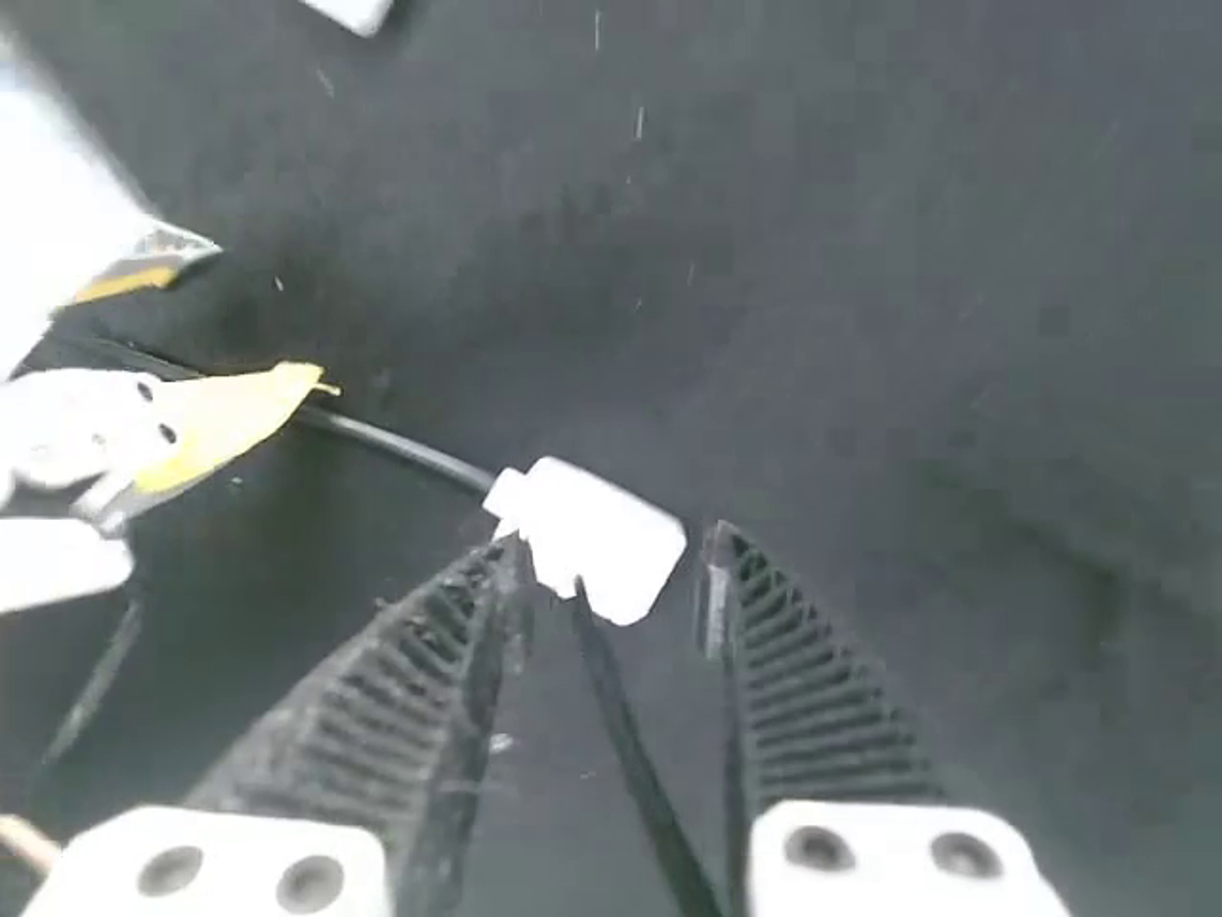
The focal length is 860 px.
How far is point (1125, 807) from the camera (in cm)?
28.7
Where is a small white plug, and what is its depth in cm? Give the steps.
Position in the image: (594, 537)
Opposite edges: (488, 491), (668, 581)
Apparent size = sqrt((668 - 488)^2 + (581 - 491)^2) = 201 px
Physical size: about 6.0 cm
Distance from the camera = focal length * physical size / apparent size = 860 * 6.0 / 201 = 25.7 cm
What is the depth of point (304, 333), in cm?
24.7
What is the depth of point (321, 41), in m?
0.23
